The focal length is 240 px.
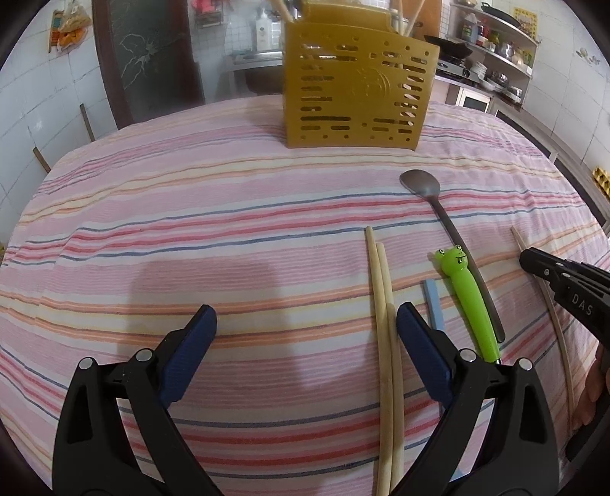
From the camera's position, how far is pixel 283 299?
0.12 m

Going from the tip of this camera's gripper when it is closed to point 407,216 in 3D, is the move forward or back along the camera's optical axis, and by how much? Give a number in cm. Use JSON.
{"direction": "forward", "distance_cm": 3.2}

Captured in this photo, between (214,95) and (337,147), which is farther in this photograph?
(214,95)

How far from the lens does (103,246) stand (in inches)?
5.44

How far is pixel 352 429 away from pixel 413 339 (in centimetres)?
5.1

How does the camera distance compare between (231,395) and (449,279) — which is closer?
(231,395)

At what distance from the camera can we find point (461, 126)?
0.29 m

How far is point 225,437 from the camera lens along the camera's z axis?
0.08 m

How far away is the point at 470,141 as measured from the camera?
26.0cm

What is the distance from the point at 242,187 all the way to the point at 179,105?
1473mm

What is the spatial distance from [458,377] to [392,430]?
0.05m

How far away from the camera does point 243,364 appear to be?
10.1 centimetres

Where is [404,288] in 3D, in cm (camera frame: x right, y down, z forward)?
(5.8, 2.6, 12.8)

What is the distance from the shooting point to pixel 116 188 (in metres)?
0.18

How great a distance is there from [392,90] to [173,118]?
1.018 ft

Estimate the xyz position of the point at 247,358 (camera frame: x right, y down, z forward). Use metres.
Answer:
(-0.028, 0.056, 0.103)

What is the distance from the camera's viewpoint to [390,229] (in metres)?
0.15

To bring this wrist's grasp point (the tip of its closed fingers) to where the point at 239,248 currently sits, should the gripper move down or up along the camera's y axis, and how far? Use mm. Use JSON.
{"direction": "up", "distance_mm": 31}

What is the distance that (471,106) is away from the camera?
37.36 inches

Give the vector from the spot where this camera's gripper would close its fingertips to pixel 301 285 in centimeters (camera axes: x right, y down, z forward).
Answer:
(-0.2, -1.1, -0.1)

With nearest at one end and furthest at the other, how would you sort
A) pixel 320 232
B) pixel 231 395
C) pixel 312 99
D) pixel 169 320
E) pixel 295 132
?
1. pixel 231 395
2. pixel 169 320
3. pixel 320 232
4. pixel 312 99
5. pixel 295 132

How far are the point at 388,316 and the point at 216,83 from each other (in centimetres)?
151.1

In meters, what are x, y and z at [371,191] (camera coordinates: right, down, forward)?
(0.053, -0.041, 0.178)

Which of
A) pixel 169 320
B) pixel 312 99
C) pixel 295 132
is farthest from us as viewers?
pixel 295 132

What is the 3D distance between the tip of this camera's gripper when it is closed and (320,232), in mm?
48

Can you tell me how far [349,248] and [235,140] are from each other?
0.17m

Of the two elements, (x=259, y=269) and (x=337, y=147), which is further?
(x=337, y=147)
